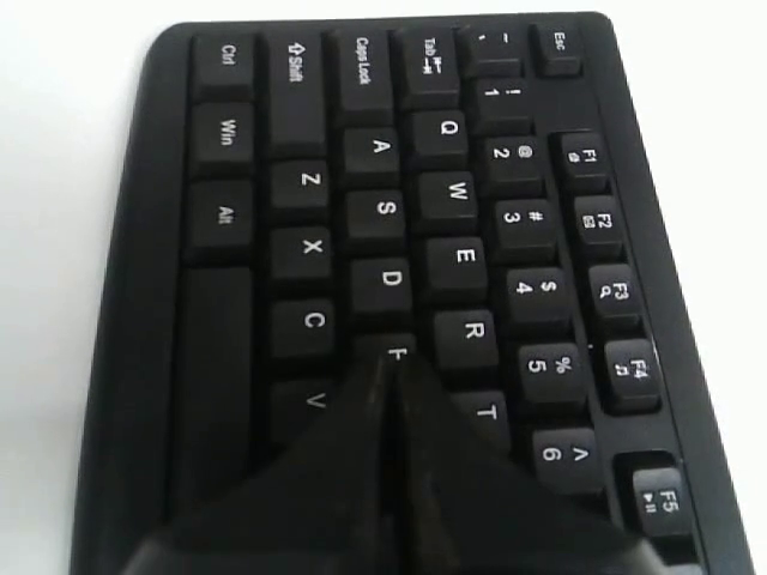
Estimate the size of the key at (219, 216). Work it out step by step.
True size ≈ 2.2 cm
Opposite edges: (219, 181), (219, 264)
Size in the image = 264 - 181 = 83 px
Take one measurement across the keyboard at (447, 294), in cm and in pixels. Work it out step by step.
True size ≈ 14.2 cm
Opposite edges: (104, 294), (680, 294)
Size in the image = 680 - 104 = 576 px
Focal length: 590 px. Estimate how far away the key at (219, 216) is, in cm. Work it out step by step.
Distance = focal length × true size / size in the image = 590 × 2.2 / 83 = 15.6 cm
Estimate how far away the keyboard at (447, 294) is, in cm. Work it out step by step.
Distance = focal length × true size / size in the image = 590 × 14.2 / 576 = 14.5 cm
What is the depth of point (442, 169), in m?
0.156
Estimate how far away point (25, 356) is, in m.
0.147
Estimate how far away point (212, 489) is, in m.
0.125
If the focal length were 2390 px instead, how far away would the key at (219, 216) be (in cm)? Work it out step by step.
Distance = focal length × true size / size in the image = 2390 × 2.2 / 83 = 63.3 cm
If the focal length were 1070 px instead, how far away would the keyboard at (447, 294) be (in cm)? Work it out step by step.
Distance = focal length × true size / size in the image = 1070 × 14.2 / 576 = 26.4 cm
